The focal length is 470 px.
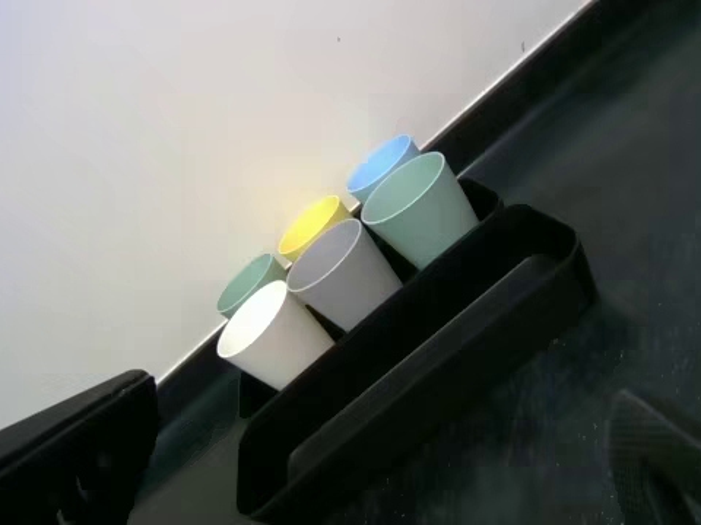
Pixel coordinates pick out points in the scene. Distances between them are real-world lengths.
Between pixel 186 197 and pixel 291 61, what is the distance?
17.6 centimetres

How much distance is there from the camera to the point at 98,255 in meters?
0.503

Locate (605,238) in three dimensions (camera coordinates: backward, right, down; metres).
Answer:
(-0.304, 0.166, -0.016)

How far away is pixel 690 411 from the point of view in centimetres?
19.9

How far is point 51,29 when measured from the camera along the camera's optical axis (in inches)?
16.87

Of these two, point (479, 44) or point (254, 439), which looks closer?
point (254, 439)

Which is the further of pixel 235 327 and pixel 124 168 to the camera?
pixel 124 168

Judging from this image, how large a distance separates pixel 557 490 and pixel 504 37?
17.84 inches

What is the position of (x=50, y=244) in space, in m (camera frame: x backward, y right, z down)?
(-0.491, -0.310, -0.019)

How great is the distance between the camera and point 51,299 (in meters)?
0.509

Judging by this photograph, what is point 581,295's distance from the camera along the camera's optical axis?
0.268 m

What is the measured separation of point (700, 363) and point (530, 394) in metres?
0.082

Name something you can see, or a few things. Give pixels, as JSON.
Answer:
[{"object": "black rack", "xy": [487, 315]}]

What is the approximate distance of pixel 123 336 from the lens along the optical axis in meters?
0.540

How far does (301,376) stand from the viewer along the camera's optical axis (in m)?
0.358

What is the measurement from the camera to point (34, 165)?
18.12 inches

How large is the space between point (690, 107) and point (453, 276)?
21.3 cm

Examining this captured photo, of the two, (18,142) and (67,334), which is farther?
(67,334)
